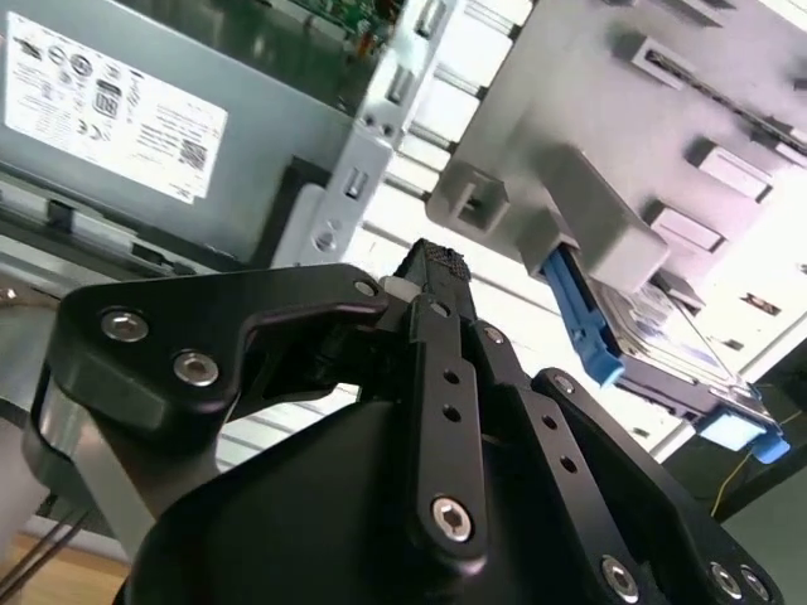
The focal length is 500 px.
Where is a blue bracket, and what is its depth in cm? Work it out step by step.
Position in the image: (584, 322)
Edges: (565, 325), (599, 311)
Size in the image = √((599 − 565)² + (325 − 311)²) = 37 px
Real size ≈ 2.1 cm
Depth = focal length × real size ÷ size in the image = 500 × 2.1 ÷ 37 = 28.4 cm
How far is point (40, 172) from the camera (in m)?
0.199
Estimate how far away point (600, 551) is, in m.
0.070
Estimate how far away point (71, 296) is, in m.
0.075
